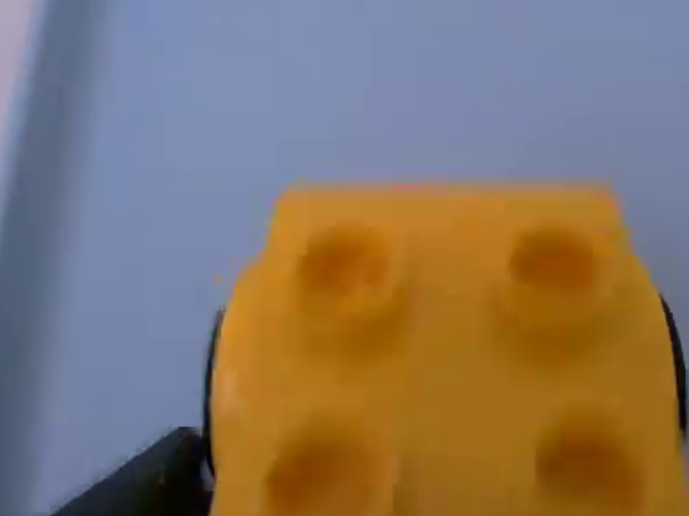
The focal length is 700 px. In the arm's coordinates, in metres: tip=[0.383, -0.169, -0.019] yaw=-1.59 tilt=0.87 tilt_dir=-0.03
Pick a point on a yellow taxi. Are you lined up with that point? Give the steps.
Yellow taxi: pixel (447, 368)
Spot straight below the gripper: (457, 463)
Gap right in the picture ≈ -0.001 m
Gap up in the picture ≈ 0.008 m
Picture right, in the arm's axes = (cos(yaw), sin(yaw)) = (cos(-1.59), sin(-1.59)) = (-0.019, -1.000)
Picture up, in the arm's axes = (-sin(yaw), cos(yaw)) = (1.000, -0.019)
Move = gap right * picture right + gap up * picture up = -0.001 * (-0.019, -1.000) + 0.008 * (1.000, -0.019) = (0.008, 0.001) m
Goal = tip + move = (0.383, -0.169) + (0.008, 0.001) = (0.391, -0.168) m
Length of the move = sqrt(0.008^2 + 0.001^2) = 0.008 m
Lined up (within 0.02 m)? 0.008 < 0.02, so yes
